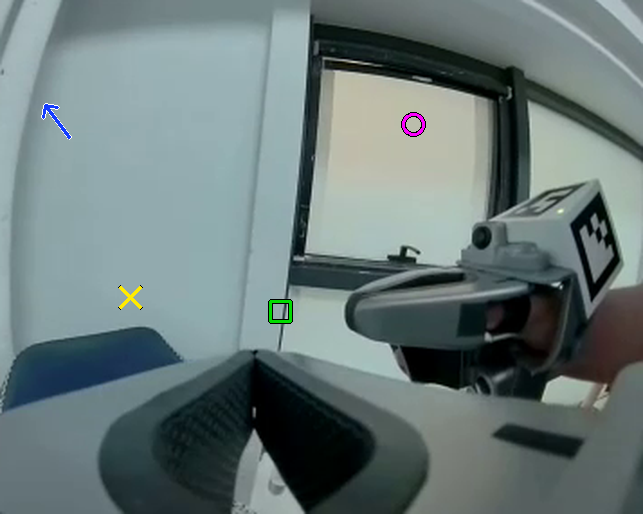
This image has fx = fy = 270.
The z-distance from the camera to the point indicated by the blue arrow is 34.5 cm.
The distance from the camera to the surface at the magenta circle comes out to 72.2 cm.
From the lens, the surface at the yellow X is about 47.0 cm away.
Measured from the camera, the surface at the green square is 52.9 cm away.
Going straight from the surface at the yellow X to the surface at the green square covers 31.2 cm.
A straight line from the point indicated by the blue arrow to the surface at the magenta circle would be 95.4 cm long.
